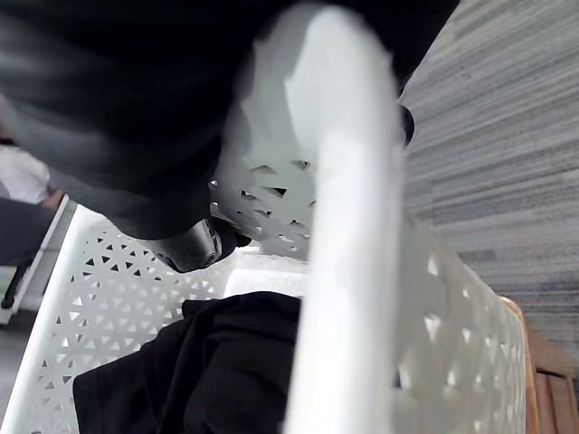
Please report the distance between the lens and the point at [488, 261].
51.5 centimetres
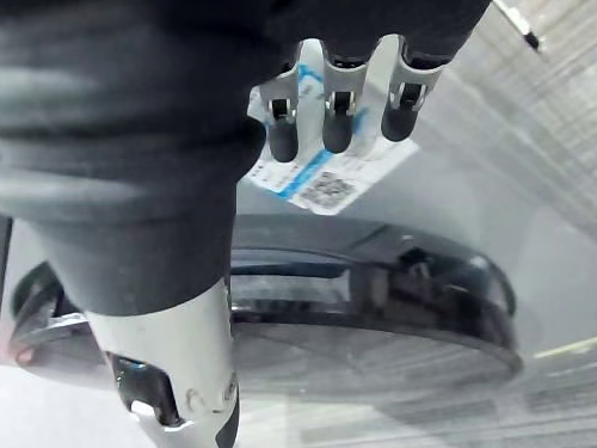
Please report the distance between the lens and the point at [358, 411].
81.3 centimetres
